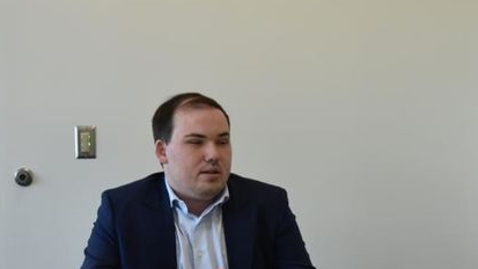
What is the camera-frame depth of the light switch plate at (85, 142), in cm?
301.6
